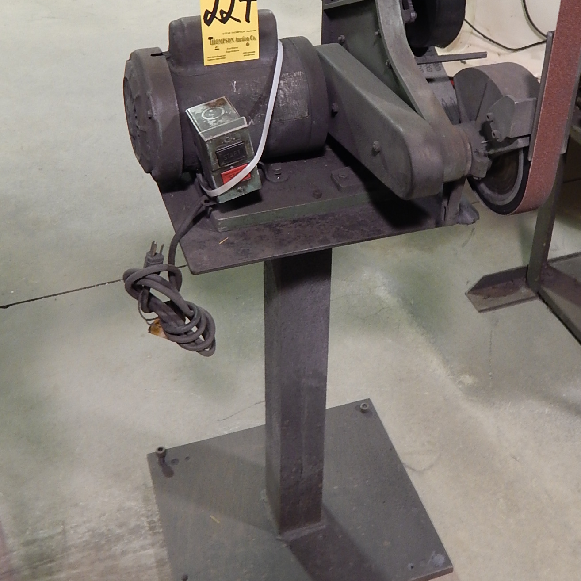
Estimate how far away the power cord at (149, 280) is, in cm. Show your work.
Edge pixels: (204, 195), (207, 356)
Actual size ≈ 21.4 cm
Size in pixels = √((207 - 204)² + (356 - 195)²) = 161 px
Focal length ≈ 900 px
Distance = focal length × actual size / size in pixels = 900 × 21.4 / 161 = 119.6 cm
